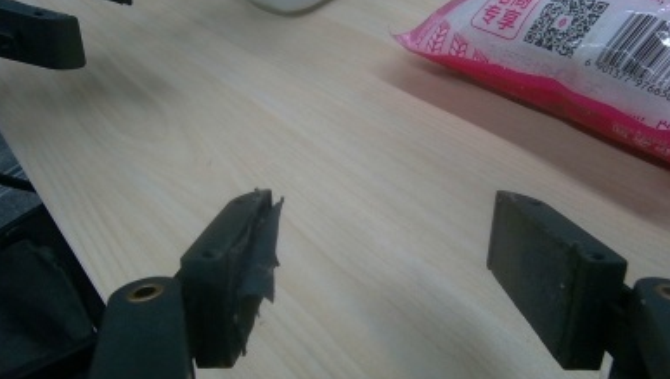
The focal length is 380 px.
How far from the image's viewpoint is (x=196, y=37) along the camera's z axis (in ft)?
0.861

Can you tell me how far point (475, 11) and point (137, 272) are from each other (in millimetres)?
186

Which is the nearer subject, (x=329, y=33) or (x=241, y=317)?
(x=241, y=317)

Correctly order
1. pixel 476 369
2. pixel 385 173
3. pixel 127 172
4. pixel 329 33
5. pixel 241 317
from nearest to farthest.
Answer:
1. pixel 241 317
2. pixel 476 369
3. pixel 385 173
4. pixel 127 172
5. pixel 329 33

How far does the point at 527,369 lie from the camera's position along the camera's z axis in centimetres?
11.5

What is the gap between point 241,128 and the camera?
0.201 metres

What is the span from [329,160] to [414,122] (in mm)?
45

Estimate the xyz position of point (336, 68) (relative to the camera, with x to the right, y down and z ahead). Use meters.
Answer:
(0.001, -0.069, 0.215)

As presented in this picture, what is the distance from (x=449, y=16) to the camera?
6.97 inches

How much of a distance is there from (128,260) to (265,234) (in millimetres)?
114

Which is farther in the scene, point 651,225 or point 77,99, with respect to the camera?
point 77,99

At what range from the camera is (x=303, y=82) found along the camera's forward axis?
0.213m

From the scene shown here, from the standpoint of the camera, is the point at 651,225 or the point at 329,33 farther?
the point at 329,33

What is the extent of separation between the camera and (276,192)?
173mm

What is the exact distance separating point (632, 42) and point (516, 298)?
104 mm

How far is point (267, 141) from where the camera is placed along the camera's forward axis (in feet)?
0.631

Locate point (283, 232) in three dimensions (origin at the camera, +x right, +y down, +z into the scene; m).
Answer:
(-0.022, 0.018, 0.160)

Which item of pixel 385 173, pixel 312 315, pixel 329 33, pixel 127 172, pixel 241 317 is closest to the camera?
pixel 241 317

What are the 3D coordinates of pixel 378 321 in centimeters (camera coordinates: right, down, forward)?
(1.5, 4.7, 13.3)

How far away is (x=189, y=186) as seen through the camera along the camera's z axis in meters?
0.185

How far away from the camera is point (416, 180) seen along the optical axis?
162mm

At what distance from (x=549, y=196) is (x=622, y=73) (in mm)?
49
